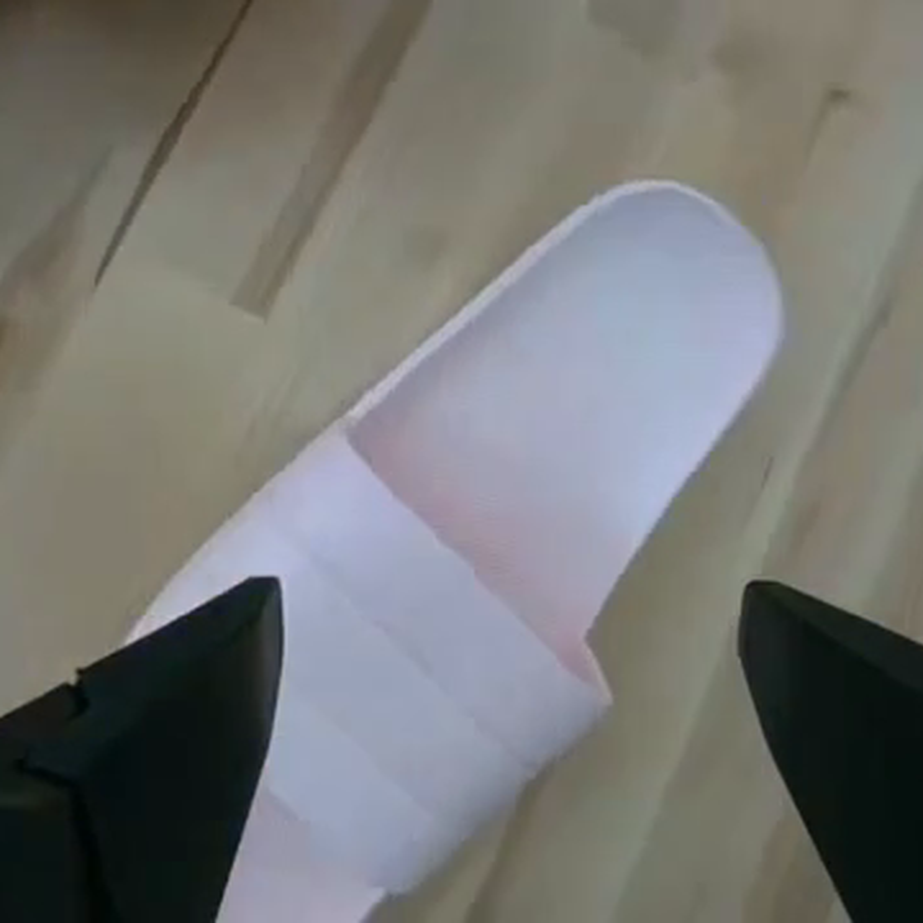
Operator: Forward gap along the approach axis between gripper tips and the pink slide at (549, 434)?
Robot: Along the gripper's pointing direction, the pink slide at (549, 434) lies ahead of the fingertips by 13 cm.
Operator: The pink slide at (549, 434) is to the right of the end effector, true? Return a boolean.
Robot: true
